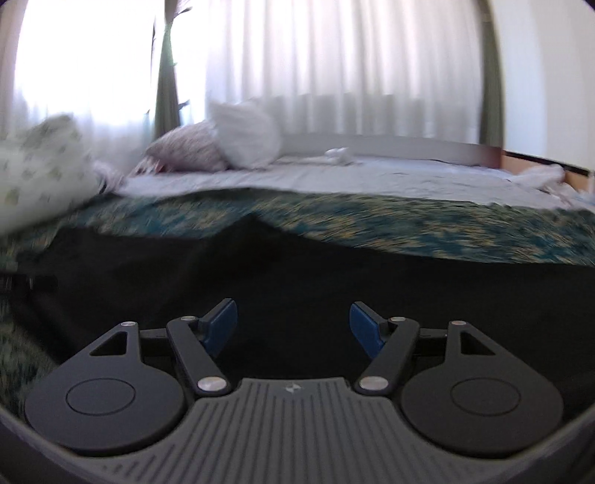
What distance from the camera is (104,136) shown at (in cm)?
126.7

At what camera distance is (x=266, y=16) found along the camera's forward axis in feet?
4.594

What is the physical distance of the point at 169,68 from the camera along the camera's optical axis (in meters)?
1.502

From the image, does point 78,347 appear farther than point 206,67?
No

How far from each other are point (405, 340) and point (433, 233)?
0.370 meters

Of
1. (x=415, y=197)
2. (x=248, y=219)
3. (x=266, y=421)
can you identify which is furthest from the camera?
(x=415, y=197)

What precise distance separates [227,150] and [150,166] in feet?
1.891

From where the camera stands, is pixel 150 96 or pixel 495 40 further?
pixel 150 96

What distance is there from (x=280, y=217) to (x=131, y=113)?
1.668 m

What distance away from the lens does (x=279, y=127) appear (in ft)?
5.487

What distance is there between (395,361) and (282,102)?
179.2cm

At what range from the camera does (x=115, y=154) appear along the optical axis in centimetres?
137.2

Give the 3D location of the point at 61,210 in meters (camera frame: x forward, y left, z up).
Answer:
(0.554, 0.639, 0.075)

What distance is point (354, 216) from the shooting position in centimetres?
47.6

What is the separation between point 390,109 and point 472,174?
723 mm

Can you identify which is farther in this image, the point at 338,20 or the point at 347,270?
the point at 338,20

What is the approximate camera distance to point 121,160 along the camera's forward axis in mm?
1432

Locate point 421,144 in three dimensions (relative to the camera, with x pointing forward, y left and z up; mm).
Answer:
(1549, -781, 588)

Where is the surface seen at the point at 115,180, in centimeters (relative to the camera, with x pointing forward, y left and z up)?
(95.0, 74.3, 23.6)

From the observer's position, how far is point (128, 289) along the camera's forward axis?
0.780 feet

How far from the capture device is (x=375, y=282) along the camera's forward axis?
9.99 inches

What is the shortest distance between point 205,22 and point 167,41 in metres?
0.298

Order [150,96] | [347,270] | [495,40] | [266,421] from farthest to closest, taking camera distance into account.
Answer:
[150,96]
[495,40]
[347,270]
[266,421]
